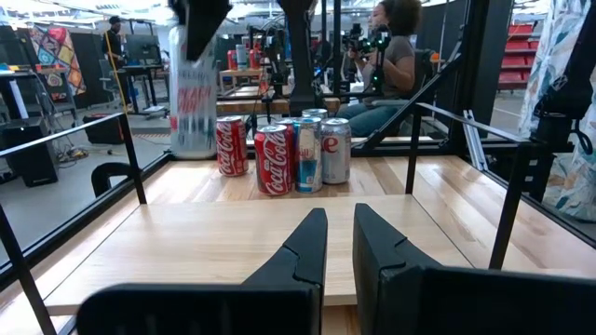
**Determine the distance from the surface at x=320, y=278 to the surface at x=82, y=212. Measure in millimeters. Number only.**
580

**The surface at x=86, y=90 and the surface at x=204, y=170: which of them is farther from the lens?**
surface at x=86, y=90

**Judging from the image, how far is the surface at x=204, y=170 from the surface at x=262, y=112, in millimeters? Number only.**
1132

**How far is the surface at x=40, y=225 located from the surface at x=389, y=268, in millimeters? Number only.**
2927

